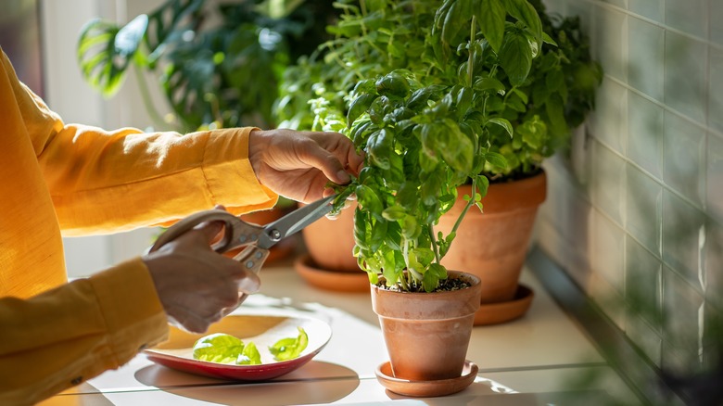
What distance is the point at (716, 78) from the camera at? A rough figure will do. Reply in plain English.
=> About 5 feet from the camera.
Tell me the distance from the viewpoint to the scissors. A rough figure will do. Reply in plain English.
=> 5 feet.
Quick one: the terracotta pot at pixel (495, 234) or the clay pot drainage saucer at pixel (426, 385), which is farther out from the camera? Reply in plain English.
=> The terracotta pot lies farther out.
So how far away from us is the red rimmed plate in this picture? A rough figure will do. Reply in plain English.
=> The red rimmed plate sits about 6 feet away.
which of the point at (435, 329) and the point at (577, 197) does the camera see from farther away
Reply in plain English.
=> The more distant is the point at (577, 197).
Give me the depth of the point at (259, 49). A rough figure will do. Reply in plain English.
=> Somewhere near 8 feet.
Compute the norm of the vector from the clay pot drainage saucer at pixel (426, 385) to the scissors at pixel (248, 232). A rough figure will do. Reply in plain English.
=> Around 1 foot, point to point.
